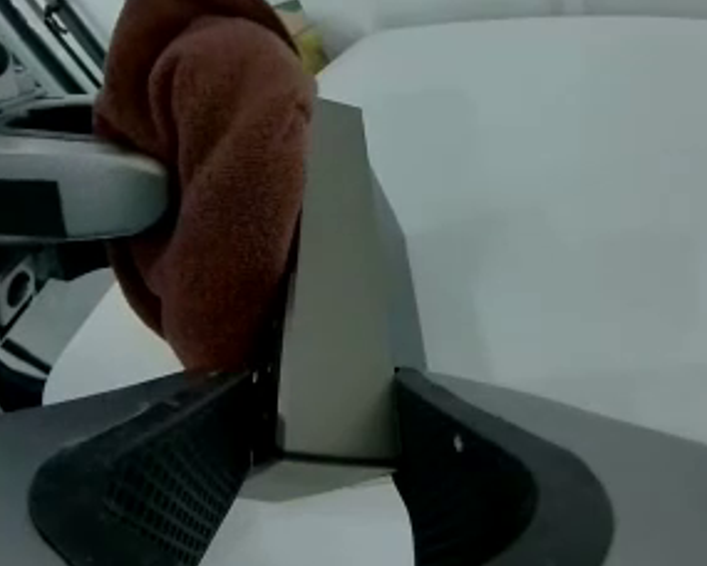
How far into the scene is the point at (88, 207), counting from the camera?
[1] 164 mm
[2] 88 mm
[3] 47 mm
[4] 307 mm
[2] 88 mm
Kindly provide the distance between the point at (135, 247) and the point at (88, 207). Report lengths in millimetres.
23 mm
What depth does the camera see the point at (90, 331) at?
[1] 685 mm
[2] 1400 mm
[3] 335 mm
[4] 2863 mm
[3] 335 mm
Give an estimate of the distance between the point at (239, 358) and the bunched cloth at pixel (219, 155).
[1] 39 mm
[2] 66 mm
[2] 66 mm
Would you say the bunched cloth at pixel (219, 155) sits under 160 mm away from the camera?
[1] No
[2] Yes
[2] Yes
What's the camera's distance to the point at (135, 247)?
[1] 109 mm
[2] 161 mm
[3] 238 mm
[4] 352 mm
[1] 109 mm
